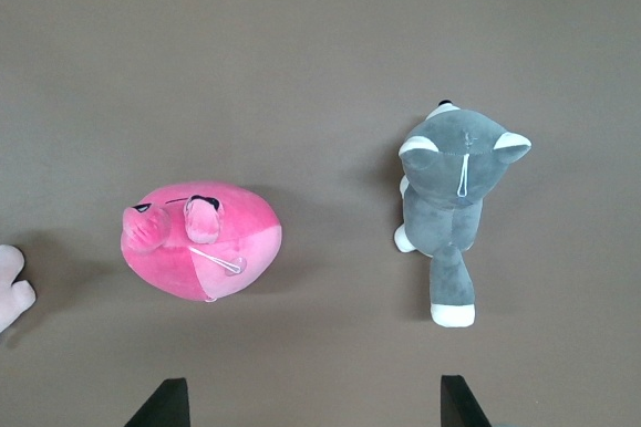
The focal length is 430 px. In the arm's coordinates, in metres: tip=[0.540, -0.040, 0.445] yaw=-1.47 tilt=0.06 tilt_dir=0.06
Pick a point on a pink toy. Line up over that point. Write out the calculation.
Pink toy: at (202, 238)
Spot straight below the gripper: (332, 252)
Offset right in the picture: about -0.124 m
Offset up in the picture: about 0.037 m
Picture right, in the arm's axes = (cos(yaw), sin(yaw)) = (cos(-1.47), sin(-1.47)) = (0.101, -0.995)
Picture up, in the arm's axes = (-sin(yaw), cos(yaw)) = (0.995, 0.101)
Move = offset right * picture right + offset up * picture up = -0.124 * (0.101, -0.995) + 0.037 * (0.995, 0.101) = (0.024, 0.127) m
Goal = tip + move = (0.540, -0.040) + (0.024, 0.127) = (0.564, 0.087) m
Length of the move = sqrt(0.024^2 + 0.127^2) = 0.129 m
Lined up already (within 0.02 m)? 0.129 >= 0.02, so no
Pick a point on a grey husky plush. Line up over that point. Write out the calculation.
Grey husky plush: at (457, 154)
Spot straight below the gripper: (332, 252)
Offset right in the picture: about 0.135 m
Offset up in the picture: about 0.120 m
Picture right, in the arm's axes = (cos(yaw), sin(yaw)) = (cos(-1.47), sin(-1.47)) = (0.101, -0.995)
Picture up, in the arm's axes = (-sin(yaw), cos(yaw)) = (0.995, 0.101)
Move = offset right * picture right + offset up * picture up = 0.135 * (0.101, -0.995) + 0.120 * (0.995, 0.101) = (0.133, -0.122) m
Goal = tip + move = (0.540, -0.040) + (0.133, -0.122) = (0.673, -0.162) m
Length of the move = sqrt(0.133^2 + (-0.122)^2) = 0.180 m
Lined up already (within 0.02 m)? 0.180 >= 0.02, so no
